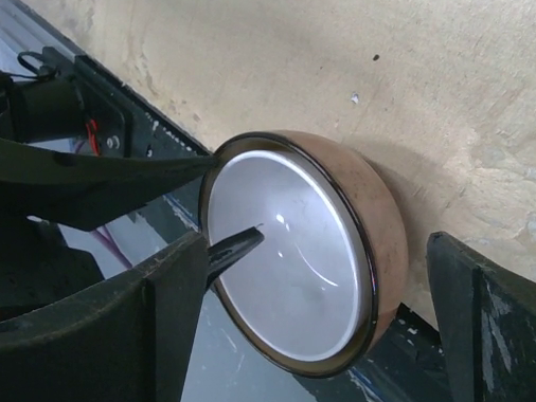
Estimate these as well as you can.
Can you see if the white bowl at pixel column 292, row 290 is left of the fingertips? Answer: Yes.
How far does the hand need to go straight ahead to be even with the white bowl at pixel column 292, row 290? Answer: About 0.031 metres.
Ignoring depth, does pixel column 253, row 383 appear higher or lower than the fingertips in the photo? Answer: Lower.
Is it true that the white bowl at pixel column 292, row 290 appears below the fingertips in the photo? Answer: Yes.
